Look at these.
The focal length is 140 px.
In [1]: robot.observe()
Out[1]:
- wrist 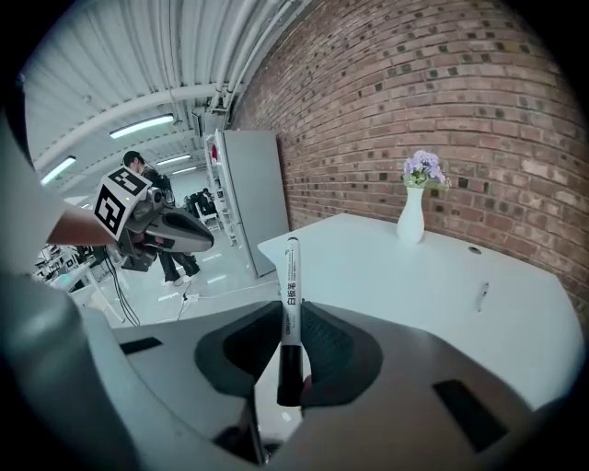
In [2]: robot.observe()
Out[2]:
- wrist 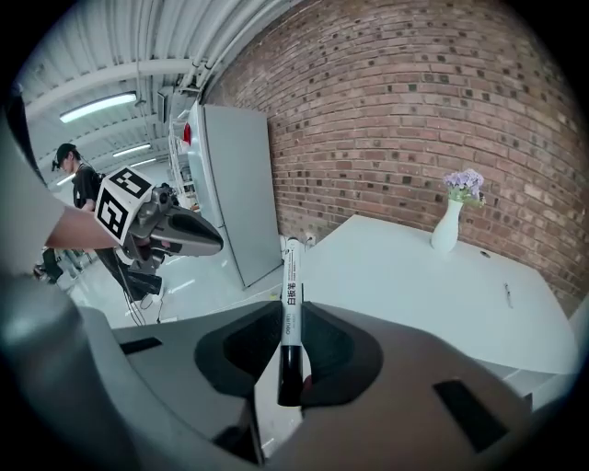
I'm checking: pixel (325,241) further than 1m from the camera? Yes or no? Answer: no
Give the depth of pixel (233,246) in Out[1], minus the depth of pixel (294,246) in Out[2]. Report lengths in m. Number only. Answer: 2.40
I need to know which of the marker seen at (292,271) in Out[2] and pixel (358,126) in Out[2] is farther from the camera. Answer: pixel (358,126) in Out[2]
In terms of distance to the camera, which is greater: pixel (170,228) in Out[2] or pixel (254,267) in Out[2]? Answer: pixel (254,267) in Out[2]
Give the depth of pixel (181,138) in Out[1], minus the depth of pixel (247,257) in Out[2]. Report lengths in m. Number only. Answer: 1.77
